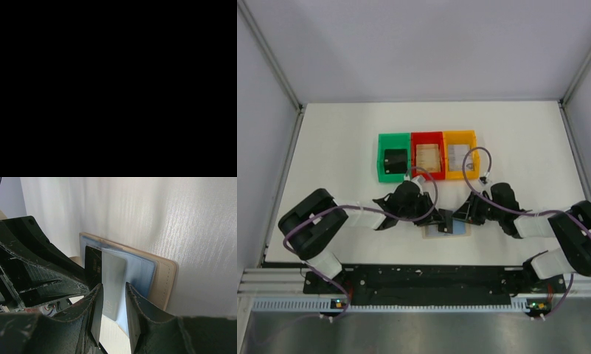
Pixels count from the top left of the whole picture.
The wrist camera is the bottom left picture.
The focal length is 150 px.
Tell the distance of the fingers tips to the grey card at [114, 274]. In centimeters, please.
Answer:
1.8 centimeters
